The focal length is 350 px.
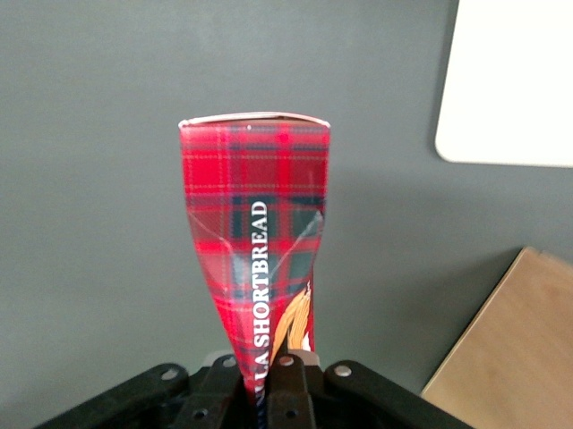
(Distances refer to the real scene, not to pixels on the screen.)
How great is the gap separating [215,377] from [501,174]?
564 mm

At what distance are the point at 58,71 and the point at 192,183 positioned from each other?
54.1 cm

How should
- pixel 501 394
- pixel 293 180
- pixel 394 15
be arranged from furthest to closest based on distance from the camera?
pixel 501 394 → pixel 394 15 → pixel 293 180

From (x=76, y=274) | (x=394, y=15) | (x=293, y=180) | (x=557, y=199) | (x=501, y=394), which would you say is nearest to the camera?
(x=293, y=180)

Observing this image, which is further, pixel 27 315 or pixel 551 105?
pixel 27 315

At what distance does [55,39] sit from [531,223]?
30.35 inches

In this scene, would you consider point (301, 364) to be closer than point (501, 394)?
Yes

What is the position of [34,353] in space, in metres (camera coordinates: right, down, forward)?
(-0.505, 0.267, 0.685)

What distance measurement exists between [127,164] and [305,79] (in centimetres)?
30.6

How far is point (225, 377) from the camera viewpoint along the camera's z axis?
0.108 metres

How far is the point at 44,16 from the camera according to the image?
477 mm

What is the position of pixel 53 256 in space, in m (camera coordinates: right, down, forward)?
(-0.416, 0.067, 0.608)

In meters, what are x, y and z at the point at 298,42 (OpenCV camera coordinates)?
(0.013, -0.245, 0.478)

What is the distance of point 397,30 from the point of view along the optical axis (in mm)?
470

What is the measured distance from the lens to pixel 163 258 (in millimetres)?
602

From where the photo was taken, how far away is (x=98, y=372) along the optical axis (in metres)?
0.698

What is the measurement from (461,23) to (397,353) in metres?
0.554

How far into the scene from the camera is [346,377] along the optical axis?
10.4cm

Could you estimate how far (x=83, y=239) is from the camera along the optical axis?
595 mm

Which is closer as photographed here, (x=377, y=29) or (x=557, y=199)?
(x=377, y=29)

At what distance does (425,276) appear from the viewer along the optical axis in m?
0.597

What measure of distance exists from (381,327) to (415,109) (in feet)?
1.259

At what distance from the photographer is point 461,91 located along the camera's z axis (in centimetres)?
49.5
